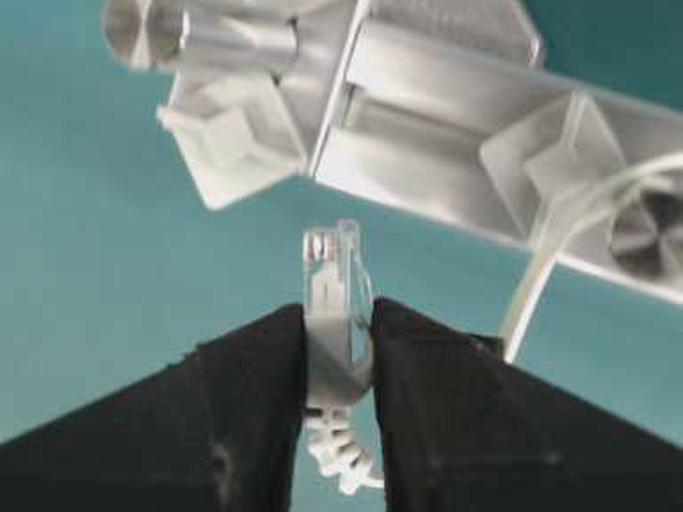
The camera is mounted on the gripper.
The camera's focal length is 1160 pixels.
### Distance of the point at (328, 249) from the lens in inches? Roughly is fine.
6 inches

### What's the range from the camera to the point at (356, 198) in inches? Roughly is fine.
9 inches

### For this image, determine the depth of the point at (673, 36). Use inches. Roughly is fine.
8 inches

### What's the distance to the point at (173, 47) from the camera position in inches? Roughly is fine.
6 inches

